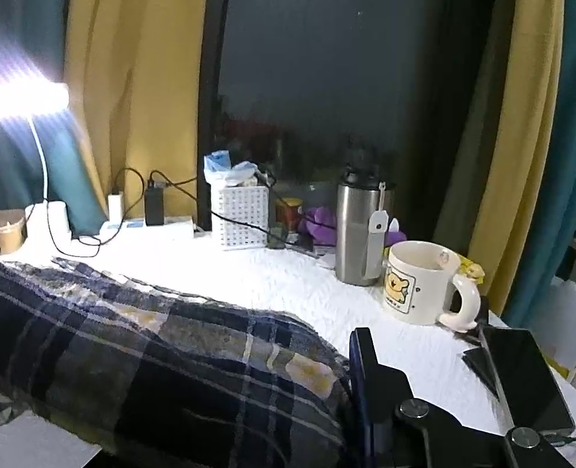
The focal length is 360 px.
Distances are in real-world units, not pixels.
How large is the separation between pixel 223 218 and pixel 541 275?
2.502ft

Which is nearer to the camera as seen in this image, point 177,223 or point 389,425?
point 389,425

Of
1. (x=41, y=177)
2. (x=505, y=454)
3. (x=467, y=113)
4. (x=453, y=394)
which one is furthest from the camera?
(x=467, y=113)

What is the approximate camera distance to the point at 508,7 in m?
0.56

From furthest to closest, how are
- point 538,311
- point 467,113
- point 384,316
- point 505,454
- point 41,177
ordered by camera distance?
point 538,311 → point 467,113 → point 41,177 → point 384,316 → point 505,454

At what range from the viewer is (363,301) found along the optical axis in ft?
1.58

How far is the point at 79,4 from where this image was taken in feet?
1.39

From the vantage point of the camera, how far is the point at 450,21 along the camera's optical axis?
0.66 m

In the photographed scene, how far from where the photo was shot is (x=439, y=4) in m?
0.65

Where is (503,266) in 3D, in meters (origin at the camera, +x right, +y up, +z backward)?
(0.471, -0.068, -0.683)

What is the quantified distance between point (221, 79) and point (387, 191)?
0.40 metres

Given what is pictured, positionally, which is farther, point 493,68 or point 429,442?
point 493,68

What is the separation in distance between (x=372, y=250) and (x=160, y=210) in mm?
403

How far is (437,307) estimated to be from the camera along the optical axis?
41.3 cm

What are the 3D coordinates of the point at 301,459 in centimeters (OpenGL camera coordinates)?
(0.2, -4.6, -6.3)

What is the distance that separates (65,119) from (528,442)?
26.26 inches

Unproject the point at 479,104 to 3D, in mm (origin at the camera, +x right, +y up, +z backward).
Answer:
(413, 292, -670)

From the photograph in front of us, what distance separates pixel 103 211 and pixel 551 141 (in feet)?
3.14

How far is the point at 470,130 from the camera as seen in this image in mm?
699

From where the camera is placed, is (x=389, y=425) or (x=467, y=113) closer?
(x=389, y=425)

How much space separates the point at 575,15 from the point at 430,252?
26.09 inches

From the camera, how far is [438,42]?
26.85 inches

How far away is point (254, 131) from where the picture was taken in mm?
699
